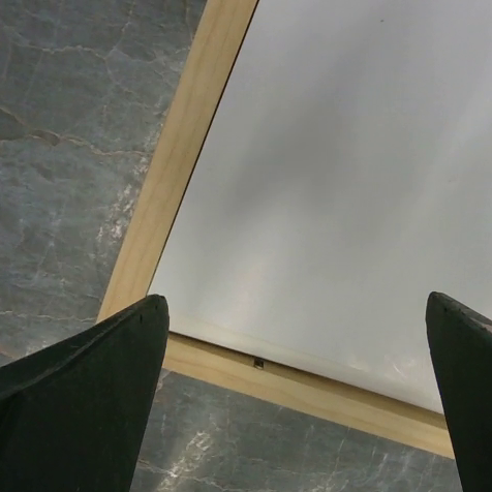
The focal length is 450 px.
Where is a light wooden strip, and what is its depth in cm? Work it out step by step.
Location: (191, 124)
Opposite edges: (155, 151), (194, 166)
Size in pixels = √((194 - 155)² + (166 - 151)²) = 42 px
Physical size ≈ 1.5 cm
Distance from the camera = focal length × physical size / size in pixels = 450 × 1.5 / 42 = 16.1 cm
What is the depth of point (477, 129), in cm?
18.7
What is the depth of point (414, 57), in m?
0.175
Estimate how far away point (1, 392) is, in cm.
7.3
